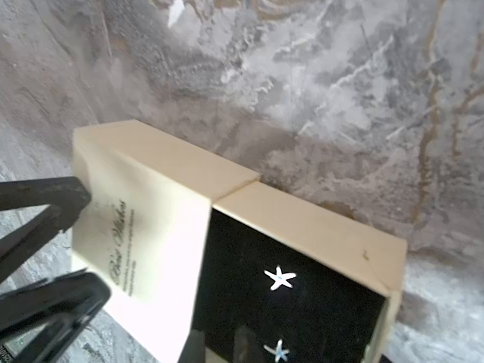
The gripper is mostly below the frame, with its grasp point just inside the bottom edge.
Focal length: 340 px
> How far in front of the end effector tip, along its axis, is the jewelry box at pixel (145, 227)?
44mm
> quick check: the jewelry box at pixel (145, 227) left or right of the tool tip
Left
